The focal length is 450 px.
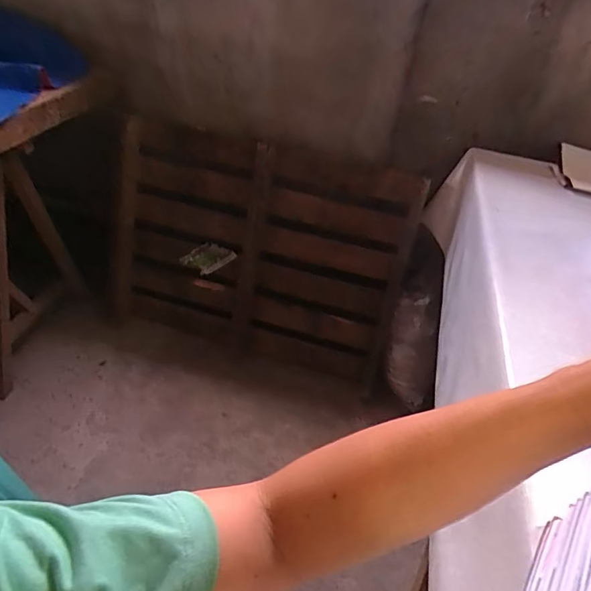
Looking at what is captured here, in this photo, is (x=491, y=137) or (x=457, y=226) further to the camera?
(x=491, y=137)

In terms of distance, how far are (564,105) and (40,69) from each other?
131.1 cm

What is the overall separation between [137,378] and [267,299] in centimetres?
49.7

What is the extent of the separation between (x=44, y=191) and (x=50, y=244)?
0.170 meters

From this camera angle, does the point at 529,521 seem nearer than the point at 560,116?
Yes

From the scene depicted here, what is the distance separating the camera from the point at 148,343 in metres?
1.511

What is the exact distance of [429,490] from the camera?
23.7cm

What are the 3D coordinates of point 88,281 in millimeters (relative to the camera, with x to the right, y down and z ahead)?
(-695, -48, 1513)

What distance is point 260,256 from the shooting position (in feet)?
4.910

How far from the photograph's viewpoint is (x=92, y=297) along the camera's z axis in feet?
4.960

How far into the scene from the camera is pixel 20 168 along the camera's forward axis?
51.30 inches

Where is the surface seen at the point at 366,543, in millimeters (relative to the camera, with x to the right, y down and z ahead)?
(40, 139, 252)

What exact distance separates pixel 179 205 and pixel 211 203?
10.5 centimetres

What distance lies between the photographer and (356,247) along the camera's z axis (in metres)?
1.407

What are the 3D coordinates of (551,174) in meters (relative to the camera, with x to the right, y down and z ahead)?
(0.618, -0.293, 1.087)

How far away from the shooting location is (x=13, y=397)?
4.494 ft

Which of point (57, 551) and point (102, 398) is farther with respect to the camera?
point (102, 398)

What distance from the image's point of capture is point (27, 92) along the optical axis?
1029 mm

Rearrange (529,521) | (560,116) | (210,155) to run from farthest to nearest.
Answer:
1. (210,155)
2. (560,116)
3. (529,521)

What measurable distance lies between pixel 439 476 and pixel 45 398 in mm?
1444

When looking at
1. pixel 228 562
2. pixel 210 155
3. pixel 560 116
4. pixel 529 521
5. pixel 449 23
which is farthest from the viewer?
pixel 210 155

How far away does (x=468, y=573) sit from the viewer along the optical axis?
0.487 meters

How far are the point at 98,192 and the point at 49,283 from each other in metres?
0.334
